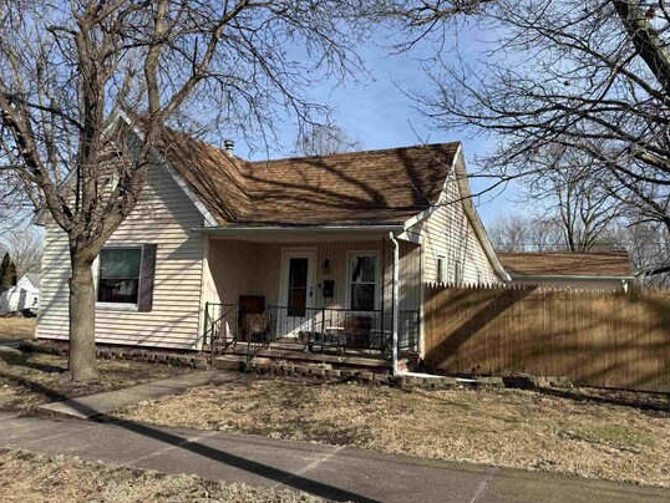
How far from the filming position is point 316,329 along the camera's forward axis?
13.4m

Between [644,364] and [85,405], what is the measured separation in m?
9.80

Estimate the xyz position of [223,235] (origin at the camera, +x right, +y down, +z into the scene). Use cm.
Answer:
(-250, -35, 1295)

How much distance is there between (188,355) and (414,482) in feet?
27.4

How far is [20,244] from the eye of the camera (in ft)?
229

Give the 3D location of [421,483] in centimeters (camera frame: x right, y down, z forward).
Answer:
(80, 213, 527)

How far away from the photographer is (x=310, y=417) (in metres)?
7.88

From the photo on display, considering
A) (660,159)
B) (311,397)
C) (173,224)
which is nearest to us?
(660,159)

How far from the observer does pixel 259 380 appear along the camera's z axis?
10738 millimetres

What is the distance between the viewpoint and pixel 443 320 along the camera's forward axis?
12.6 meters

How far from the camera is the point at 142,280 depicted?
1383 cm

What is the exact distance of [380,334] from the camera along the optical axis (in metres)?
12.4

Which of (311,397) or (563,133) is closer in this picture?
(563,133)

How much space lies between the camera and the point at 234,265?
13910 millimetres

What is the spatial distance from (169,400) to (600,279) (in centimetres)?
2046

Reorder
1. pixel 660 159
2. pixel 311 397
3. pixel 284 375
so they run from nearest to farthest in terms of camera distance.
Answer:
pixel 660 159
pixel 311 397
pixel 284 375

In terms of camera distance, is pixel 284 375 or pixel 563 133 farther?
pixel 284 375

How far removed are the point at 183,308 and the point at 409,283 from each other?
5160mm

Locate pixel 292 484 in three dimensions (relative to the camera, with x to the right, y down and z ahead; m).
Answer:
(-0.39, 2.11, 5.21)

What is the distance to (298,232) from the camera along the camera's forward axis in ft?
38.8

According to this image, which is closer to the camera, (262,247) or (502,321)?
(502,321)

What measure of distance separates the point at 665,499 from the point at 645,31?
492 centimetres

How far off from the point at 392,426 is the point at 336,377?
142 inches
